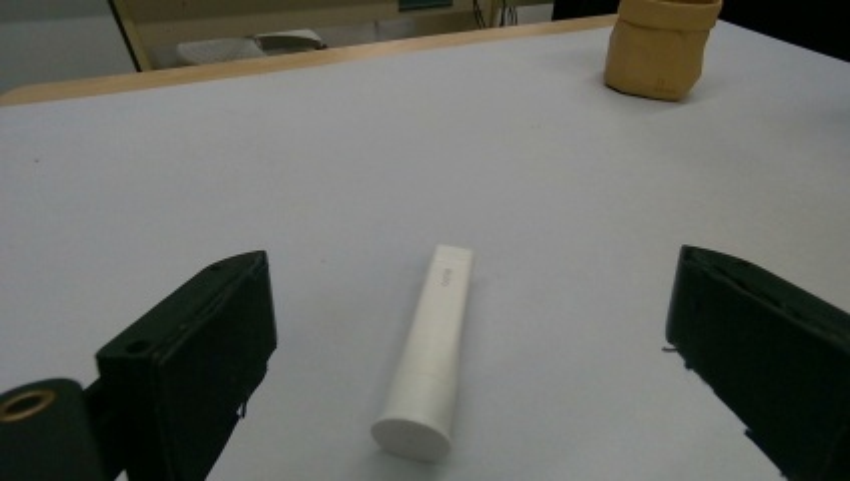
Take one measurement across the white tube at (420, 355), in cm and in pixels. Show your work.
Real size: about 8.1 cm
Edge pixels: (408, 456), (432, 259)
Size in pixels = sqrt((432 - 408)^2 + (456 - 259)^2) = 198 px
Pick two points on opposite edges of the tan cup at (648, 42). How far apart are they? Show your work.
Real size: about 7.4 cm
Edge pixels: (610, 36), (703, 52)
Size in pixels = sqrt((703 - 610)^2 + (52 - 36)^2) = 94 px
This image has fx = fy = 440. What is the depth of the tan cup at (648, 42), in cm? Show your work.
Distance = focal length * real size / size in pixels = 440 * 7.4 / 94 = 34.6 cm
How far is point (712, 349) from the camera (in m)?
0.079
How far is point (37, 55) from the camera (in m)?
1.078
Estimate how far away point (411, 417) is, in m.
0.136
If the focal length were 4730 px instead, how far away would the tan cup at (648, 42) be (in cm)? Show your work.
Distance = focal length * real size / size in pixels = 4730 * 7.4 / 94 = 372.4 cm
